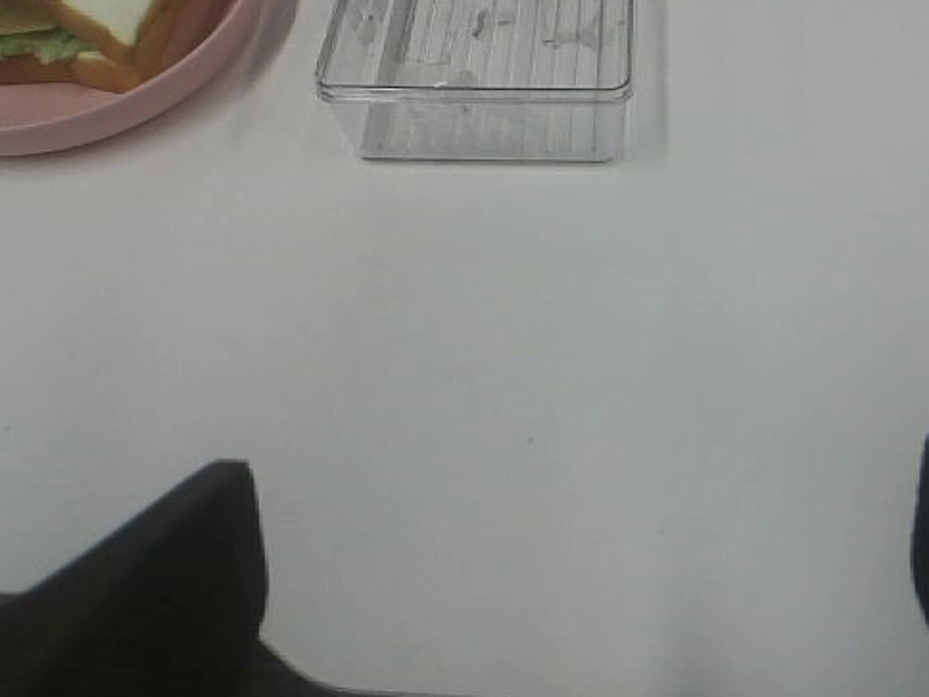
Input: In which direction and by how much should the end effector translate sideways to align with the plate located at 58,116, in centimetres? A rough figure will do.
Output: left 21
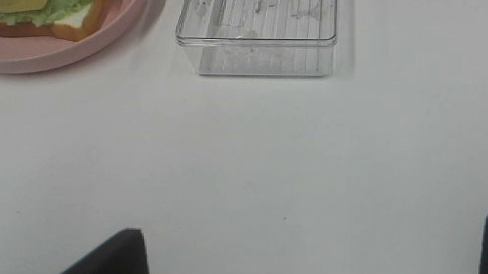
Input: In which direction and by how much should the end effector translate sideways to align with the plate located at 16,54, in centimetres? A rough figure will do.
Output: left 26
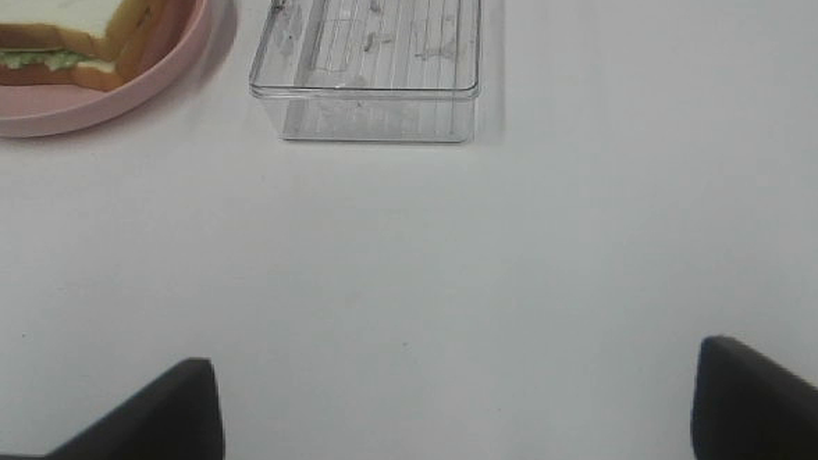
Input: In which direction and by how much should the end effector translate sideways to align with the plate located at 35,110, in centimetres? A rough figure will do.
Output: left 25
